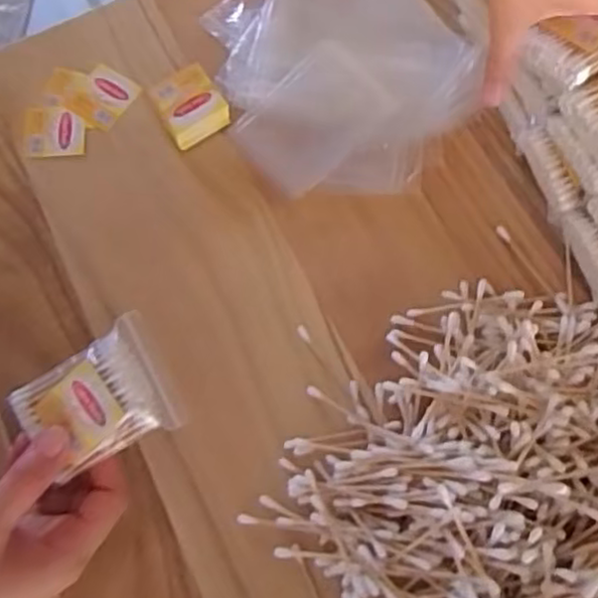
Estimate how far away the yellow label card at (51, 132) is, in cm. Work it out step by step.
Opposite edges: (24, 132), (86, 132)
Physical span ≈ 4.4 cm
Apparent span = 86 − 24 = 62 px
Focal length ≈ 710 px
Distance = focal length × physical span ÷ apparent span = 710 × 4.4 ÷ 62 = 50.4 cm
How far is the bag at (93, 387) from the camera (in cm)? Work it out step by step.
Opposite edges: (24, 434), (160, 366)
Physical span ≈ 8.1 cm
Apparent span = √((160 − 24)² + (434 − 366)²) = 152 px
Distance = focal length × physical span ÷ apparent span = 710 × 8.1 ÷ 152 = 37.8 cm
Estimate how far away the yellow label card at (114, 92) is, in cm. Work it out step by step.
Opposite edges: (104, 65), (104, 127)
Physical span ≈ 4.5 cm
Apparent span = 127 − 65 = 62 px
Distance = focal length × physical span ÷ apparent span = 710 × 4.5 ÷ 62 = 51.5 cm
